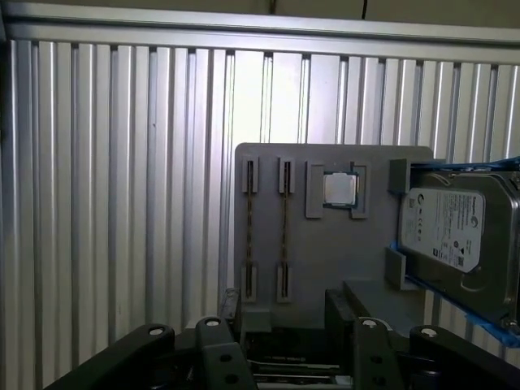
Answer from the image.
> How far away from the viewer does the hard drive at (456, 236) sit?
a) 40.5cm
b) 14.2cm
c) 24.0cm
c)
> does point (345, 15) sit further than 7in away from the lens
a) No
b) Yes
b)
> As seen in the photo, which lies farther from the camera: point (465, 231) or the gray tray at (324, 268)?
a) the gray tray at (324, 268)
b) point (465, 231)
a)
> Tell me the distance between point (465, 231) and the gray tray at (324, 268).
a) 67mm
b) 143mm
b)
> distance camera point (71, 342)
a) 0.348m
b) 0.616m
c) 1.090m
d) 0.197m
a)
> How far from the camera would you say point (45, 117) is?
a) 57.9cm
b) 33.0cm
b)
